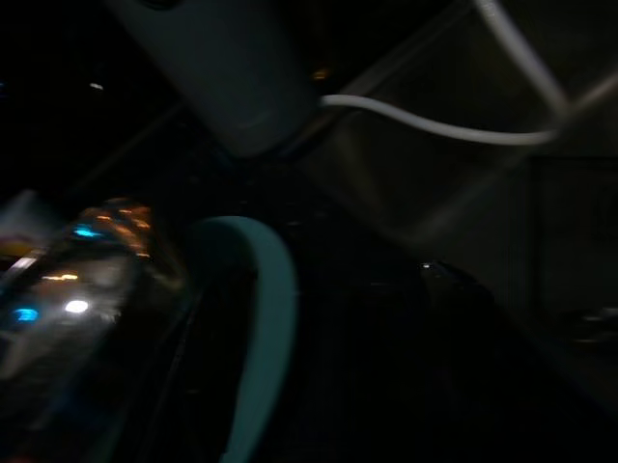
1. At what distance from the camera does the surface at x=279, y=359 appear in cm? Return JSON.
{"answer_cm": 17.5}
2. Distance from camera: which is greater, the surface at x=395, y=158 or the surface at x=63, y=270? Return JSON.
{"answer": "surface at x=395, y=158"}
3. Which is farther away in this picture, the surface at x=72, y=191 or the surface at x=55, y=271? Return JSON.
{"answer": "surface at x=72, y=191"}
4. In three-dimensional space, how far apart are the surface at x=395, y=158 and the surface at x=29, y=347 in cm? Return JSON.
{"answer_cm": 36.6}
